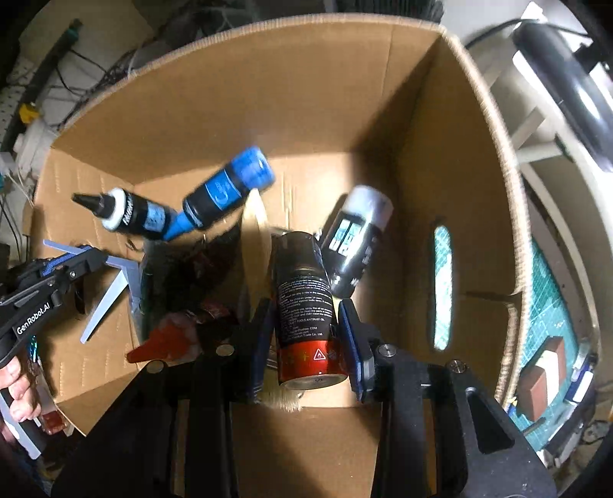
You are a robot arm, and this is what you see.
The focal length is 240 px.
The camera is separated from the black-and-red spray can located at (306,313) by 103 millimeters.
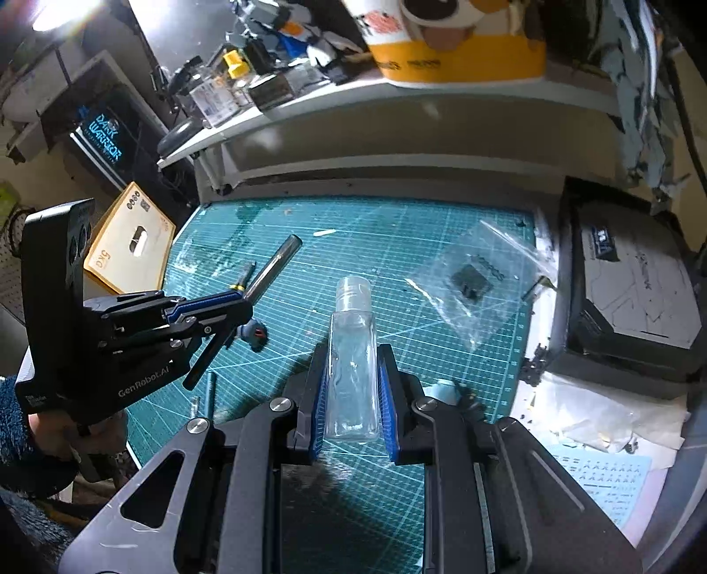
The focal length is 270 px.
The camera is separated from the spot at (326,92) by 190 millimeters.
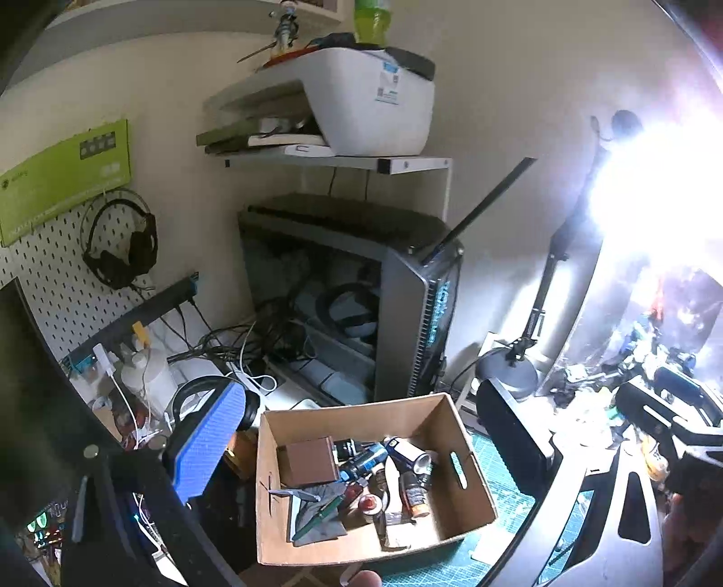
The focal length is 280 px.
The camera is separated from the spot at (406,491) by 393 millimeters.
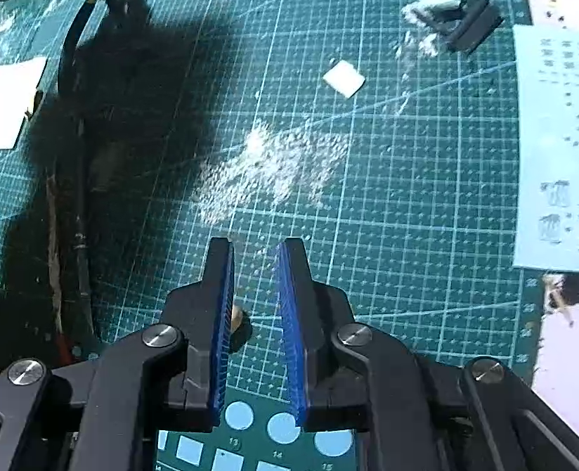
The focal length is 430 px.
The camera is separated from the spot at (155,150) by 220 millimeters.
